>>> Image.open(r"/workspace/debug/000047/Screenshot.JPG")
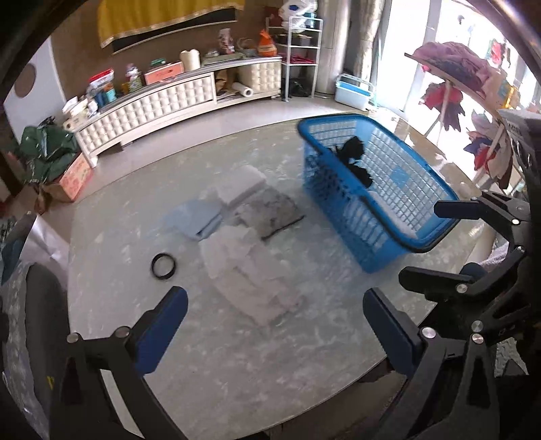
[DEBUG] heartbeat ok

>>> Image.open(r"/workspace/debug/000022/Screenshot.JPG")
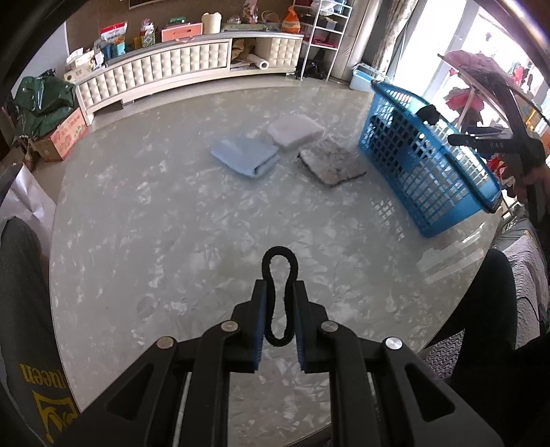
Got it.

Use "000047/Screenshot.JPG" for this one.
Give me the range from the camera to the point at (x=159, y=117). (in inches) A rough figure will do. 47 inches
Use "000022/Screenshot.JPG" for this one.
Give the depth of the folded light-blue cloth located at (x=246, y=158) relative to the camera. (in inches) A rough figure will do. 11 inches
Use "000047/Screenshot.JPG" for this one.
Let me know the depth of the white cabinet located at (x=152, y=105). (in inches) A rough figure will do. 43 inches
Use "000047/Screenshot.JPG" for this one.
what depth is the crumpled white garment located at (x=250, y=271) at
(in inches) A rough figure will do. 12 inches
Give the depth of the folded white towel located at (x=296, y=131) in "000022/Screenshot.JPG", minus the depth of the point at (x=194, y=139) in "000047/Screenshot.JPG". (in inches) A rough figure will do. -36 inches
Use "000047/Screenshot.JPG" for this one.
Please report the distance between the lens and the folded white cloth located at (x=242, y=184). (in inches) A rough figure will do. 15 inches
